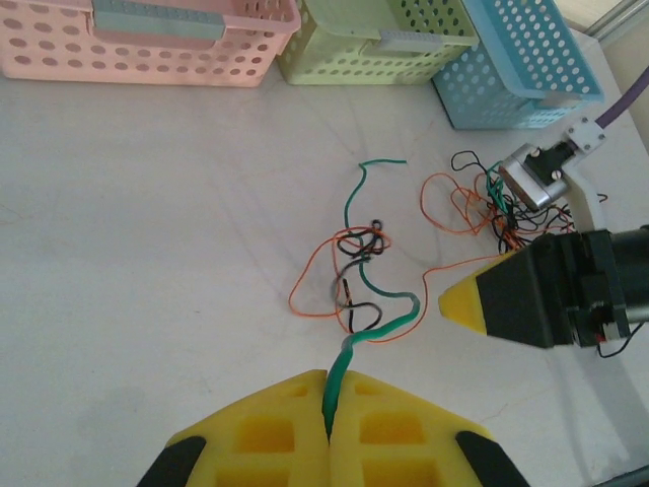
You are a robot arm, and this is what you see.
(1) The spot at x=53, y=363 vs the spot at x=154, y=256: is the first one farther from the camera?
Solution: Nope
(2) The spot at x=362, y=410 vs the spot at x=62, y=295: is the first one farther from the camera?
Solution: Nope
(3) If I'm looking through this camera, how far away is the spot at x=117, y=344 in cm? No need to be exact. Reply in plain English.
Solution: 25 cm, roughly.
(4) What is the depth value of the spot at x=50, y=199 in cm? No need to be exact. Reply in plain English.
Solution: 26 cm.
(5) How far is the spot at x=115, y=436 from me, looking through this camera in cm? No need to be exact. Reply in plain English.
Solution: The camera is 23 cm from the spot at x=115, y=436.
